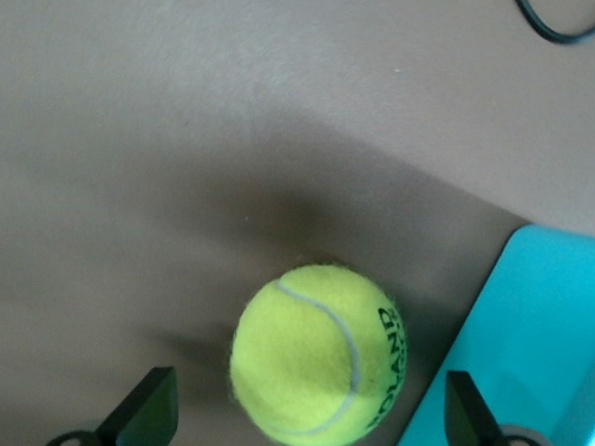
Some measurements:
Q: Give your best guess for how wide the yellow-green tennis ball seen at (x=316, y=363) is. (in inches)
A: 2.4 in
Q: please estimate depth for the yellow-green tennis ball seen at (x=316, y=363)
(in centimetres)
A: 14.7 cm
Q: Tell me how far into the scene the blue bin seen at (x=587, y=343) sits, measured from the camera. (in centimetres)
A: 14.0 cm
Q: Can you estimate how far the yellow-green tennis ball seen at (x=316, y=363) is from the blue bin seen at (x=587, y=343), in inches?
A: 3.3 in
